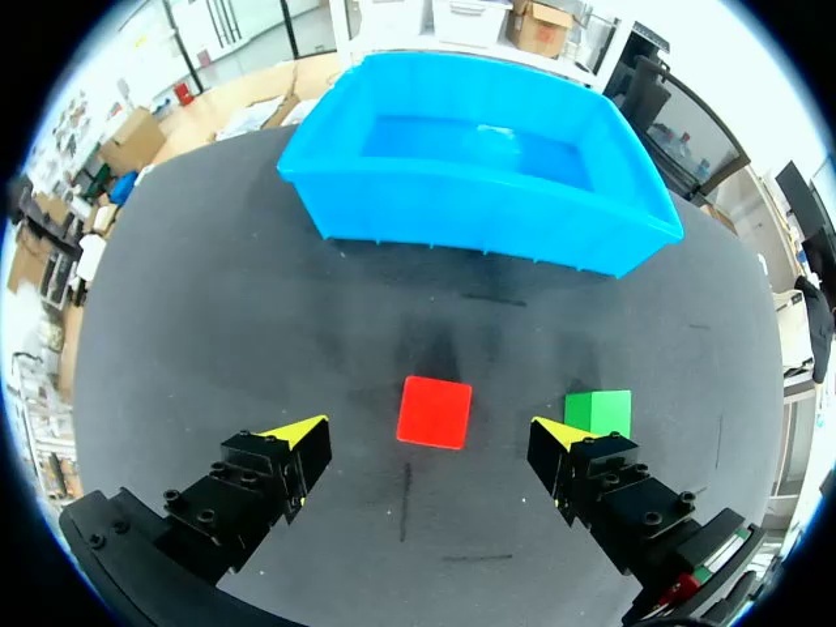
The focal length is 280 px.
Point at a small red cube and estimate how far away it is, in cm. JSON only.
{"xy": [434, 417], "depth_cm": 11.5}
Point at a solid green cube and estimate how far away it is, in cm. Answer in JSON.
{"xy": [596, 412], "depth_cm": 11.9}
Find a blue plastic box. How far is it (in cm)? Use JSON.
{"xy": [434, 149], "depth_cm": 19.8}
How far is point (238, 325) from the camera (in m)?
0.150
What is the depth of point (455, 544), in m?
0.120
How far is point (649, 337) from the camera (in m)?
0.163
